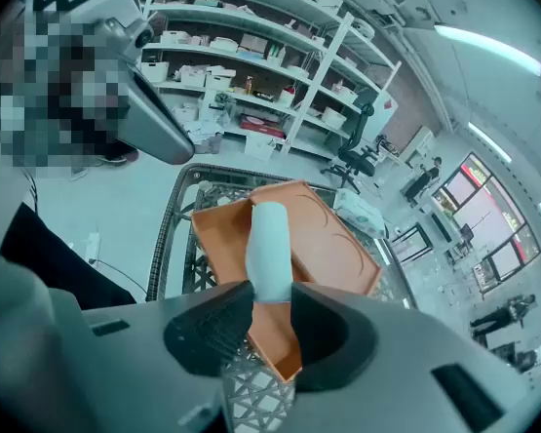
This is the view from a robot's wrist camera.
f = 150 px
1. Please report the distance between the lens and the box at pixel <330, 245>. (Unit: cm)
~23.8 cm
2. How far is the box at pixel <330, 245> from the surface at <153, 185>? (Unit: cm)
~142.8 cm
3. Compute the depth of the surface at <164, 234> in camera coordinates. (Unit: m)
~0.214 m
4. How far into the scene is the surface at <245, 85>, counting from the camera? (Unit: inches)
~64.6 in
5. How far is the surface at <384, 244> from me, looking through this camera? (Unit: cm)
~41.8 cm
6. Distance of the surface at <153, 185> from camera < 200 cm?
Yep
